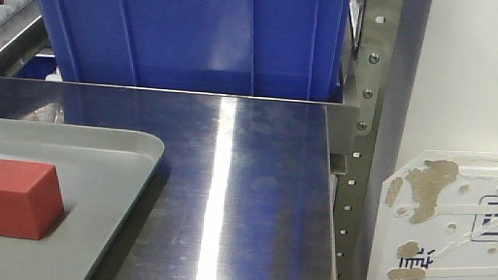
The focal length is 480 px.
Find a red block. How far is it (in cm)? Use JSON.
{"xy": [19, 198], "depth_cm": 27.4}
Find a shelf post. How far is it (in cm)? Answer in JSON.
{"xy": [369, 119], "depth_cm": 69.9}
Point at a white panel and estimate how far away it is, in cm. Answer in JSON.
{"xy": [461, 264], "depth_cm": 92.4}
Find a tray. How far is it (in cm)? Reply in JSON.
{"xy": [132, 152], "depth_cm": 39.2}
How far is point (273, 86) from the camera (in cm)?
55.8
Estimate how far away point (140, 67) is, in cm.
54.3
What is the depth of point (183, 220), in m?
0.334
